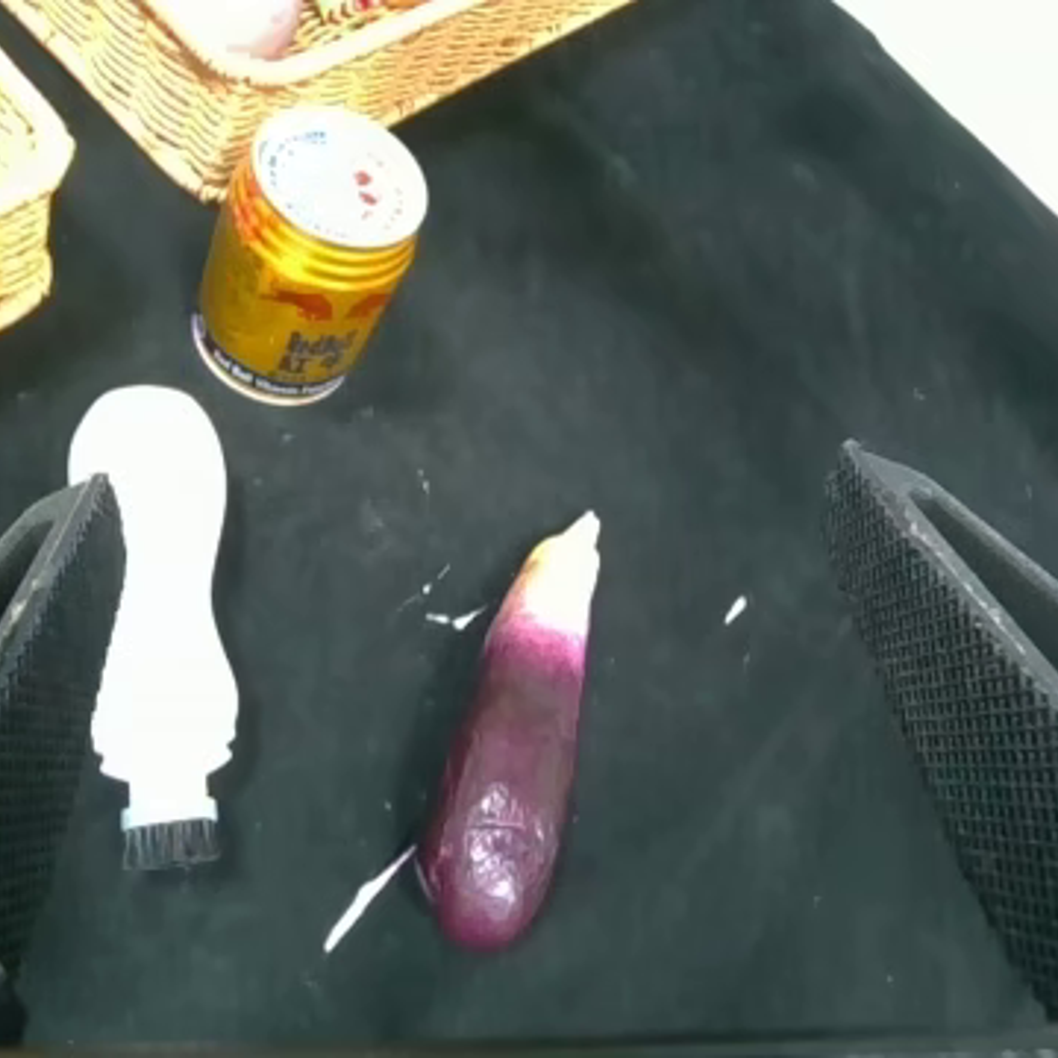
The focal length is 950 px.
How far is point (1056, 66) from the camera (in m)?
0.641
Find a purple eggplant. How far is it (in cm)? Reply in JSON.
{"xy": [521, 733], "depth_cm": 29.3}
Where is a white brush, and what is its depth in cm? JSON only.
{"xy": [157, 636], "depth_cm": 27.9}
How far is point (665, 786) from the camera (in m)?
0.346
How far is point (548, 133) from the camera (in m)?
0.485
